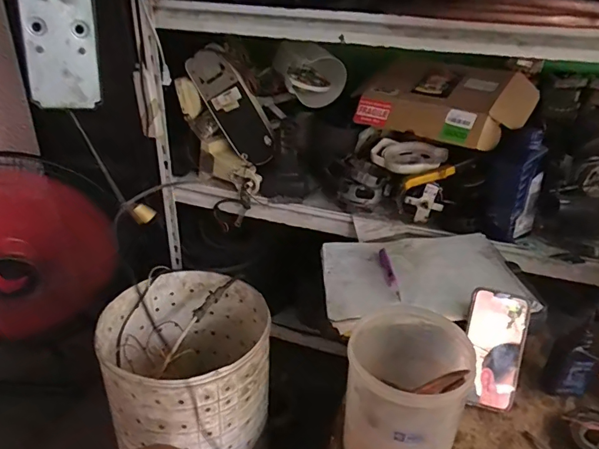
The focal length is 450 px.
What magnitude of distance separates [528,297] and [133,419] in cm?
59.4

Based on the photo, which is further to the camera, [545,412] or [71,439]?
[71,439]

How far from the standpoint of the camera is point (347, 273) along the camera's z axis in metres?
0.780

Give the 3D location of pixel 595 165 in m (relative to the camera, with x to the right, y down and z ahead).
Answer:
(0.573, -0.114, 0.869)

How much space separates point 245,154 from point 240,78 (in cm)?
16.2

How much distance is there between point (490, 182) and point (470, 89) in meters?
0.194

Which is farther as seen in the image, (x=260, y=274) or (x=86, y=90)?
(x=260, y=274)

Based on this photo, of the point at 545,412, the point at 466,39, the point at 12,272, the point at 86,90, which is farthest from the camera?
the point at 12,272

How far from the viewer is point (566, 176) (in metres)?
0.827

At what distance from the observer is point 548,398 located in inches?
25.74

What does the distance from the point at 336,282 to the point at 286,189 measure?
0.341m

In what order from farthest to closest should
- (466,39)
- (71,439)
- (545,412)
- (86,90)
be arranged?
(71,439) → (466,39) → (545,412) → (86,90)

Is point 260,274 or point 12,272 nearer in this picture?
point 12,272

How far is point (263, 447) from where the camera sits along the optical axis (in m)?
0.759

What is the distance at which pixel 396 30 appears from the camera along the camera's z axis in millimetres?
722

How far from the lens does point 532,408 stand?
63.8 centimetres

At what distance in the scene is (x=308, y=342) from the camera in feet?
3.758

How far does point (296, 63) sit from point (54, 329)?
836 mm

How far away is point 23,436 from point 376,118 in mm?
1128

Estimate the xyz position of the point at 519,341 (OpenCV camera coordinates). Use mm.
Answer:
(309, 165, 631)

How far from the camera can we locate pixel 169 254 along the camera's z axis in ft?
3.807

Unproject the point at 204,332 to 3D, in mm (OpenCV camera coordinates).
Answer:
(-180, 206, 852)

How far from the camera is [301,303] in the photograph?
1114mm
